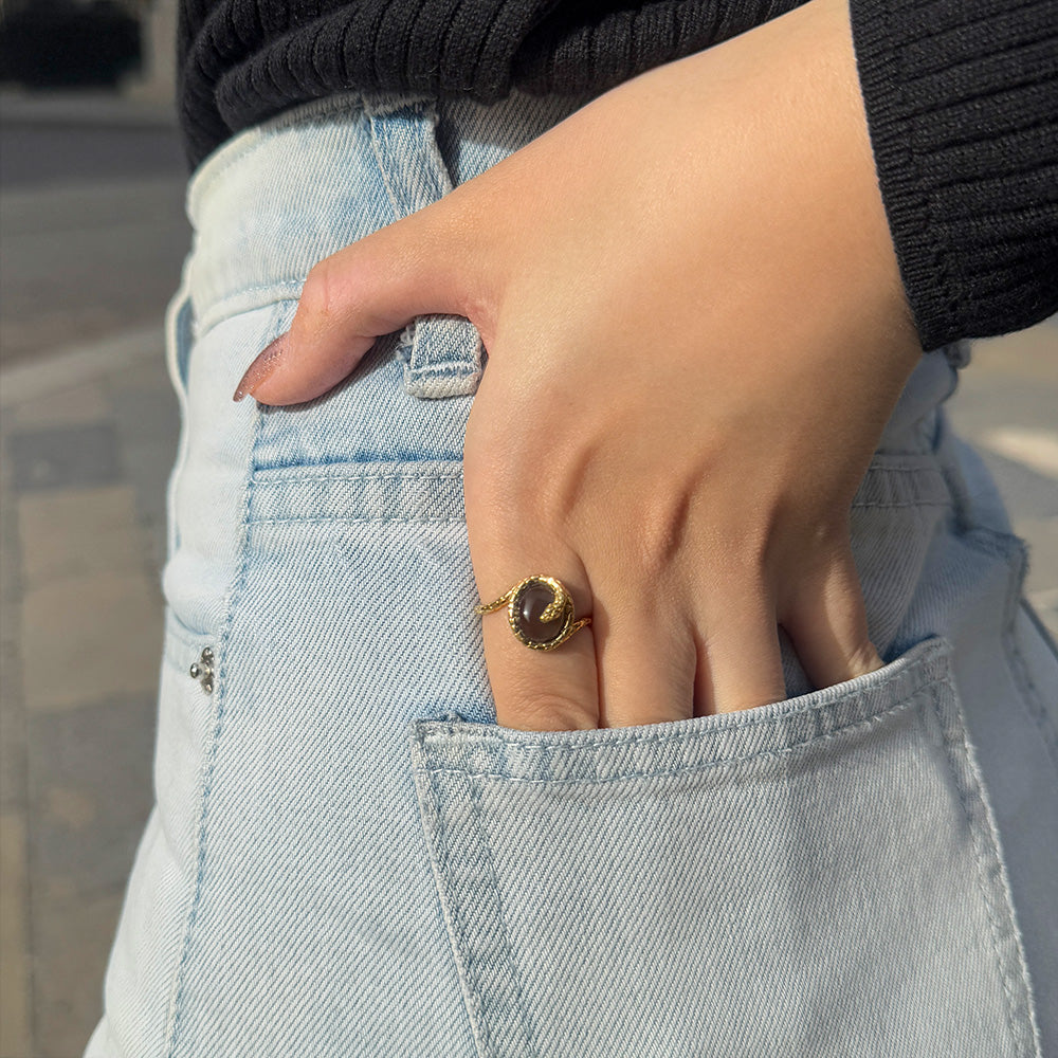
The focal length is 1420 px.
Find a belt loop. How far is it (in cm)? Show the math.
Position in the image: (411, 193)
Endpoints: (398, 95), (449, 396)
Size in pixels = sqrt((449 - 398)^2 + (396 - 95)^2) = 305 px
Real size: about 5.8 cm
Depth = focal length * real size / size in pixels = 1420 * 5.8 / 305 = 27.0 cm
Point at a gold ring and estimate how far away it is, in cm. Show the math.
Position in the image: (539, 612)
Endpoints: (475, 606), (589, 623)
Size in pixels = sqrt((589 - 475)^2 + (623 - 606)^2) = 115 px
Real size: about 2.1 cm
Depth = focal length * real size / size in pixels = 1420 * 2.1 / 115 = 25.9 cm
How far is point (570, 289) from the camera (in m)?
0.248
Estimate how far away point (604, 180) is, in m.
0.247
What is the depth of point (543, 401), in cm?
25.0
